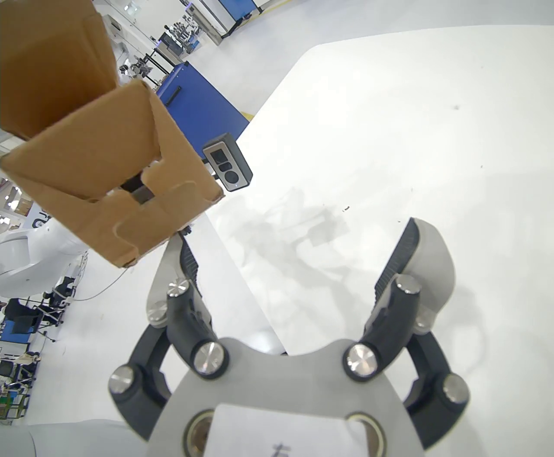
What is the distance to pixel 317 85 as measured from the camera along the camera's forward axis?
514mm

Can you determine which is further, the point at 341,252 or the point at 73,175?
the point at 341,252

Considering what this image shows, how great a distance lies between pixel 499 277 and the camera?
192 mm

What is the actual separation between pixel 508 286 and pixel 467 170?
5.42 inches

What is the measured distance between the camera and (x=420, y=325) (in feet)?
0.234

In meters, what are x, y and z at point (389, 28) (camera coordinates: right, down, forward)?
(0.836, -1.557, 1.602)

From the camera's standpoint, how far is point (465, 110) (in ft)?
0.908

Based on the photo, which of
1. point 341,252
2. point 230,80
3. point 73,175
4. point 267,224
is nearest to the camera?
point 73,175

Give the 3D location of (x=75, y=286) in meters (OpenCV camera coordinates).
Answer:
(-3.833, 1.217, 3.441)

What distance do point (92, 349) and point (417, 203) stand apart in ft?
11.324

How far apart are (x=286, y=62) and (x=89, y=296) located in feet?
14.120

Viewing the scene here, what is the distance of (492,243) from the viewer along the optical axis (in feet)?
0.675

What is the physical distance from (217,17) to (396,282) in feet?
21.126

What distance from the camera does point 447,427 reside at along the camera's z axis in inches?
2.07

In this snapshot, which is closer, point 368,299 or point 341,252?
point 368,299

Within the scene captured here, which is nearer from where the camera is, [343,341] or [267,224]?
[343,341]

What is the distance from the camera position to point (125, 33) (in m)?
4.423

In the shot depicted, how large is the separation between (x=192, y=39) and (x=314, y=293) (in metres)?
6.856

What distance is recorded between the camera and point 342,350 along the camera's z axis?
0.196 feet

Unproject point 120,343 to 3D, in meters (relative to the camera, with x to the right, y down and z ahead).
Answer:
(-1.616, 1.215, 1.886)

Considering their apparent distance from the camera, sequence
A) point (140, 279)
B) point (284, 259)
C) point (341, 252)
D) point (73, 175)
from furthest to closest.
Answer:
point (140, 279) > point (284, 259) > point (341, 252) > point (73, 175)

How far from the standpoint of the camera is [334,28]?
2127mm

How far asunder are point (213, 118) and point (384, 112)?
127.4 cm
